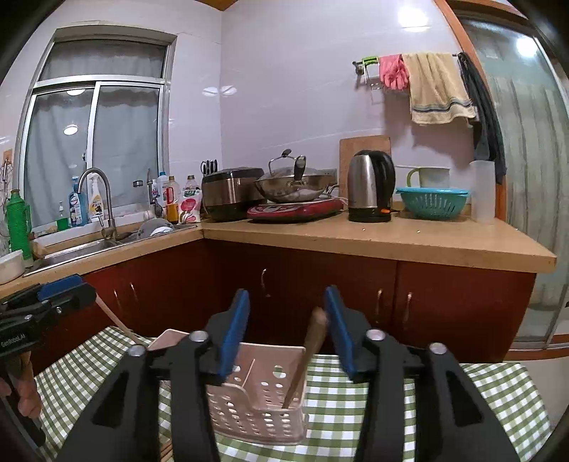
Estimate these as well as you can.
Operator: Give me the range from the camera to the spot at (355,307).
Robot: Roughly 0.524 metres.
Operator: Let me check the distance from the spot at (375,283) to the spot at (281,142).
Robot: That's roughly 1.031 metres.
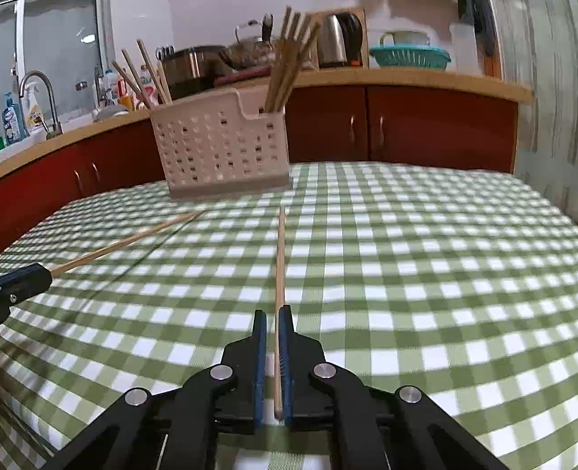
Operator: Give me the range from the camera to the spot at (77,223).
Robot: Roughly 0.385 metres.
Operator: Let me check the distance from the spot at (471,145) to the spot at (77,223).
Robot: That's roughly 0.828 metres.
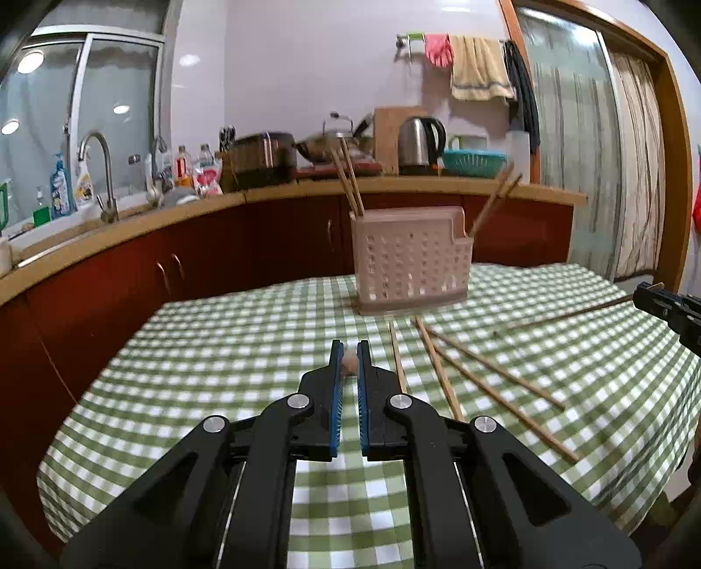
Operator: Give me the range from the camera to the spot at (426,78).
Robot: Roughly 1.003 metres.
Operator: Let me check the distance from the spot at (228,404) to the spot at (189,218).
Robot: That's roughly 0.613 metres.
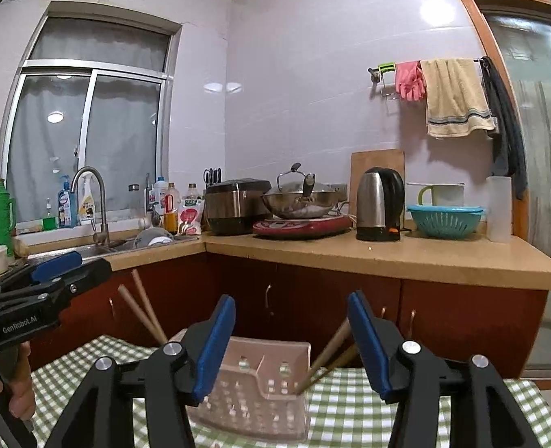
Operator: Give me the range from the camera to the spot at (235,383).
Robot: Roughly 0.244 metres.
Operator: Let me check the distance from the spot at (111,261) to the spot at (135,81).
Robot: That's roughly 1.420 metres.
